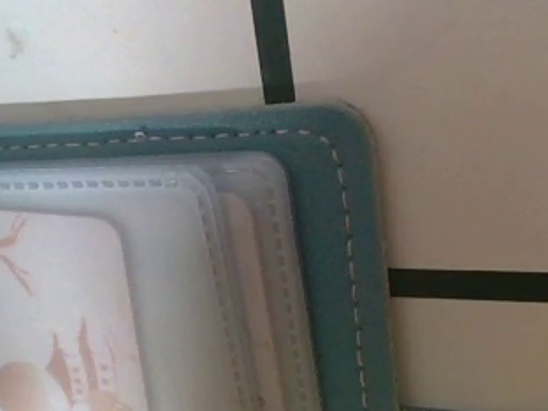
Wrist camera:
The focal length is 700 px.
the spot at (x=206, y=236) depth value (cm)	8.3
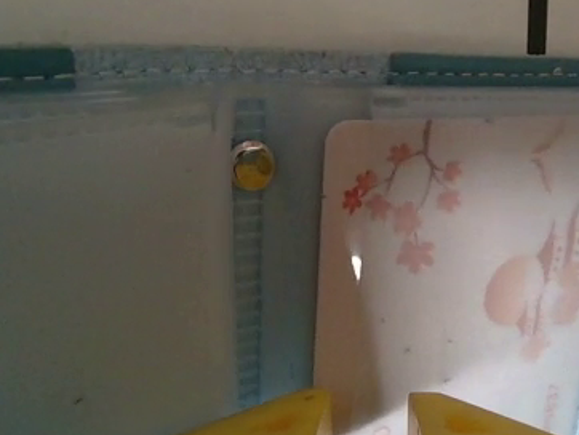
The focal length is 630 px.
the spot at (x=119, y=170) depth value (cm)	8.4
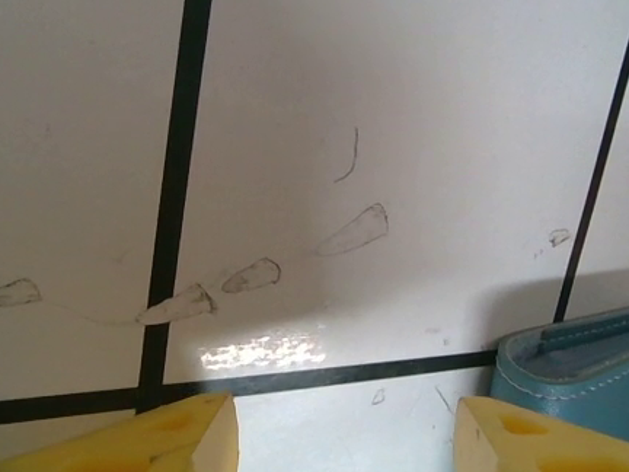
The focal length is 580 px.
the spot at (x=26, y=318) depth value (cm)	8.4
